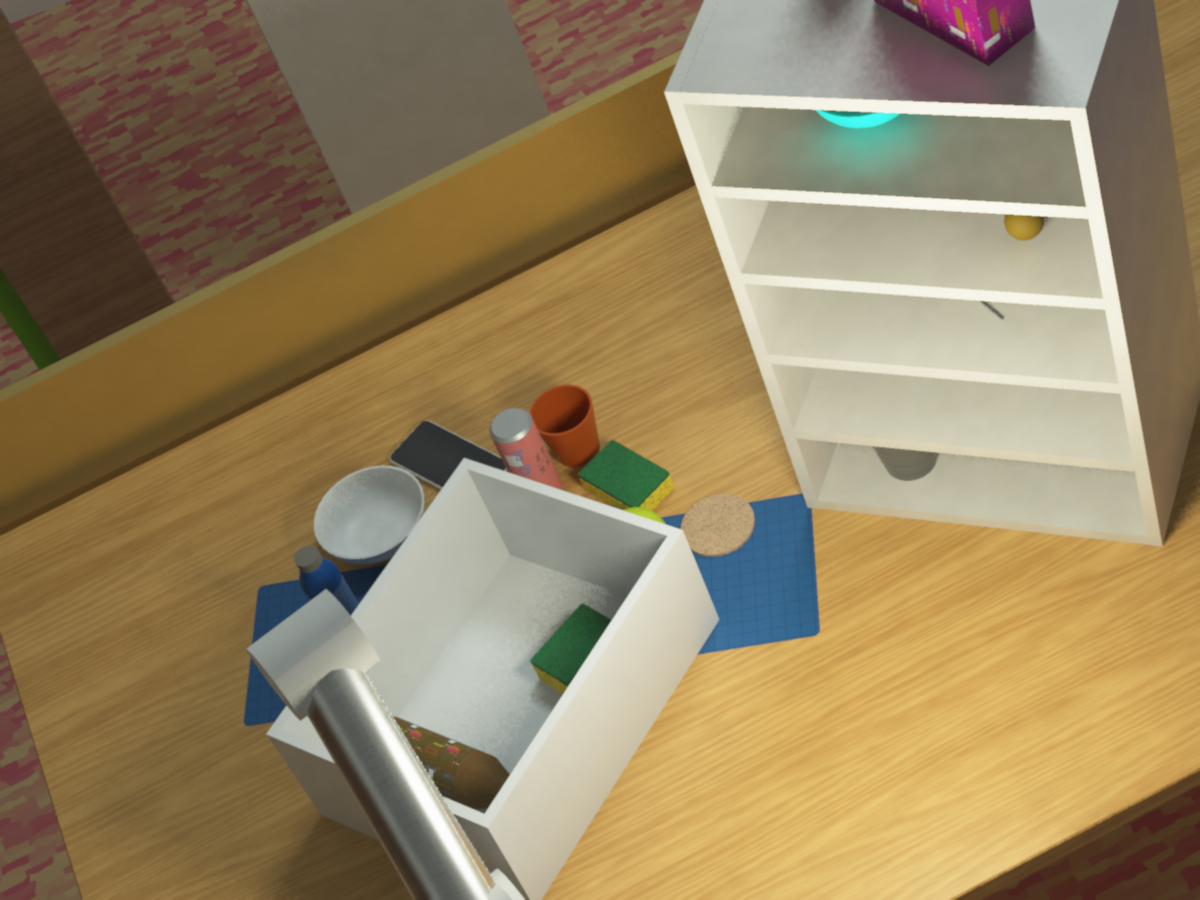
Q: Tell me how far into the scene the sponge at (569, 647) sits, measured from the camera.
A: The sponge at (569, 647) sits about 2.86 metres away.
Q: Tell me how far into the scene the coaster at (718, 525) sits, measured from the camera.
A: The coaster at (718, 525) sits about 2.96 metres away.
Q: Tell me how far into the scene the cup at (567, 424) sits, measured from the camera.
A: The cup at (567, 424) sits about 3.11 metres away.
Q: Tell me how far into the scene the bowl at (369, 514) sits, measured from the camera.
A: The bowl at (369, 514) sits about 3.12 metres away.
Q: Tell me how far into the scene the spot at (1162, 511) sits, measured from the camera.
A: The spot at (1162, 511) sits about 2.76 metres away.
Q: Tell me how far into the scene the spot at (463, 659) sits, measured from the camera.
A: The spot at (463, 659) sits about 2.94 metres away.
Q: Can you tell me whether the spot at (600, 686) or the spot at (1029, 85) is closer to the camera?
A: Pretty sure it's the spot at (1029, 85).
